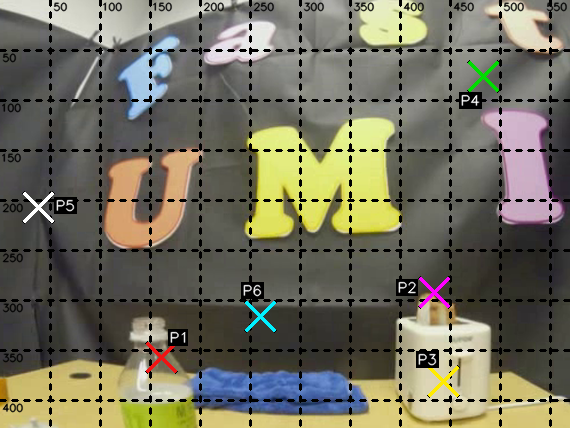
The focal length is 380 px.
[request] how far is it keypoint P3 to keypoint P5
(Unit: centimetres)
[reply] 139.6
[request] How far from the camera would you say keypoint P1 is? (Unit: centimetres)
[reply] 25.0
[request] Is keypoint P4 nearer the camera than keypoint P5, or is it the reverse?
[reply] keypoint P4
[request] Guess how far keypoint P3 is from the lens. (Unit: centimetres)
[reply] 42.0
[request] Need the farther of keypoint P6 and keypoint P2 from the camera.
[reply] keypoint P6
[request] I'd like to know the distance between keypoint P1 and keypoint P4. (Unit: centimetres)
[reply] 98.7
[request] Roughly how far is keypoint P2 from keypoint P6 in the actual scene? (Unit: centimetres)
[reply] 37.9
